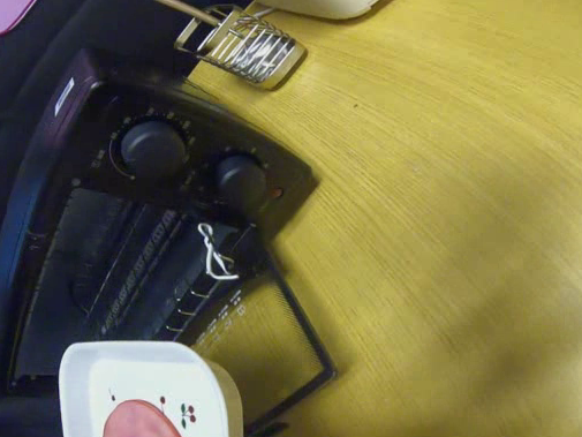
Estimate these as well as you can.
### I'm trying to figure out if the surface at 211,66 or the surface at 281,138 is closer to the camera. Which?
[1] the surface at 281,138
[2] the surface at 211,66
1

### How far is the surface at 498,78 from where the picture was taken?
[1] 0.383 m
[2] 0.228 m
2

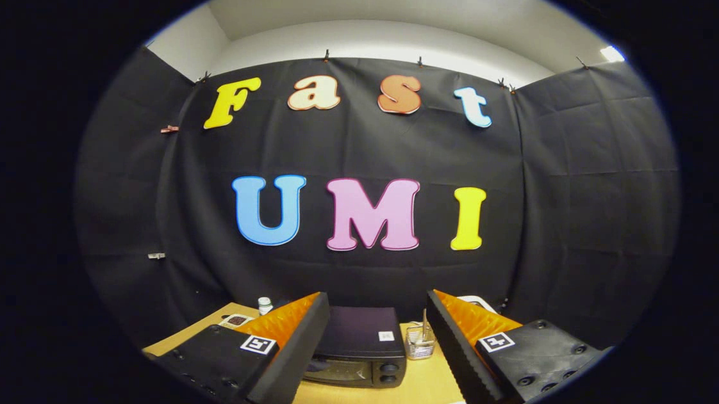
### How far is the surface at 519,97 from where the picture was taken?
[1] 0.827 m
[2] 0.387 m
1

